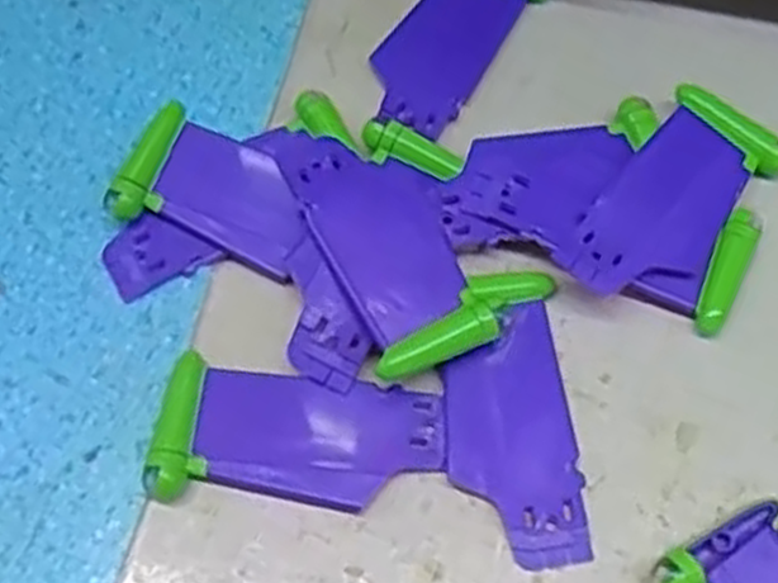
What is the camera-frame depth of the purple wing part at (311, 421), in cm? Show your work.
Opposite edges: (156, 418), (441, 470)
True size across the view: about 8.5 cm
Size in pixels = sqrt((441 - 156)^2 + (470 - 418)^2) = 290 px
Focal length: about 1010 px
Depth = focal length * true size / size in pixels = 1010 * 8.5 / 290 = 29.6 cm
